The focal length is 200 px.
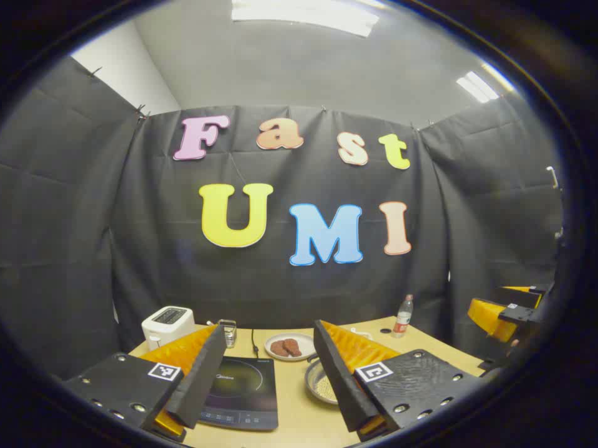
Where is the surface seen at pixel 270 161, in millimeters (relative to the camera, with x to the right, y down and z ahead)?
(-140, -365, 964)

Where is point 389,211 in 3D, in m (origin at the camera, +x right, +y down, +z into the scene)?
(0.524, -0.080, 1.062)

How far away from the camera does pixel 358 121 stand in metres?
1.102

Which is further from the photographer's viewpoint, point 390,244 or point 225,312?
point 390,244

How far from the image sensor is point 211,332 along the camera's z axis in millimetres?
120

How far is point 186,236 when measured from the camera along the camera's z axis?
84.8 centimetres

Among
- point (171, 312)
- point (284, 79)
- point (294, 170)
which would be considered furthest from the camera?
point (284, 79)

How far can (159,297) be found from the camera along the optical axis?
780 millimetres

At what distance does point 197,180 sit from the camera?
2.908ft

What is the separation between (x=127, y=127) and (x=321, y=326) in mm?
1483

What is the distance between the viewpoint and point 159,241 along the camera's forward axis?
32.15 inches

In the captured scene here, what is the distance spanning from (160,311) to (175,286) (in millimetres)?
295

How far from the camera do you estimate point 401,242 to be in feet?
3.478

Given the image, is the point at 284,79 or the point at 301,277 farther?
the point at 284,79

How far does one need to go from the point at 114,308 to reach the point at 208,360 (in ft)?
3.860

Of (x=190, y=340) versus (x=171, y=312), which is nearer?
(x=190, y=340)

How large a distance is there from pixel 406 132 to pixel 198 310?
1.858m

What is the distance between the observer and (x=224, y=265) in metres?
0.871

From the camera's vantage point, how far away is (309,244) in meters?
0.956

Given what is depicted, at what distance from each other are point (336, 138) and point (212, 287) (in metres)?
1.130

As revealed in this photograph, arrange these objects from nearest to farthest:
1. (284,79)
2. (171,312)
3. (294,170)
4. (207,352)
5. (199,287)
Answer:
(207,352) < (171,312) < (199,287) < (294,170) < (284,79)

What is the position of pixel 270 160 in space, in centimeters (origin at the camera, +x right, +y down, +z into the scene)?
(-13.7, -37.3, 96.5)

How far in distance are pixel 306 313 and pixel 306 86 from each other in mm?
2375
